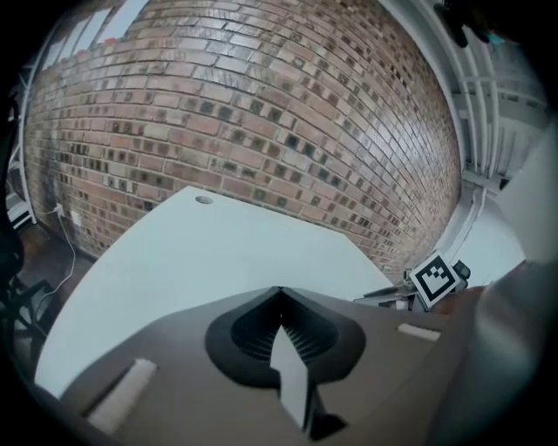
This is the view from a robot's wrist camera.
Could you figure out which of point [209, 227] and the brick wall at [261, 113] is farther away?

the brick wall at [261, 113]

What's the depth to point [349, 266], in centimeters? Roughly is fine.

approx. 40 cm

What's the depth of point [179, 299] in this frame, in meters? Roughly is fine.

approx. 0.13 m

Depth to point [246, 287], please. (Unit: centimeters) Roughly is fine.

approx. 19 cm

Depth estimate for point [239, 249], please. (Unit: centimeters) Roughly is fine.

approx. 27 cm

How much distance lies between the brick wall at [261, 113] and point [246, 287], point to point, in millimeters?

approx. 521 mm

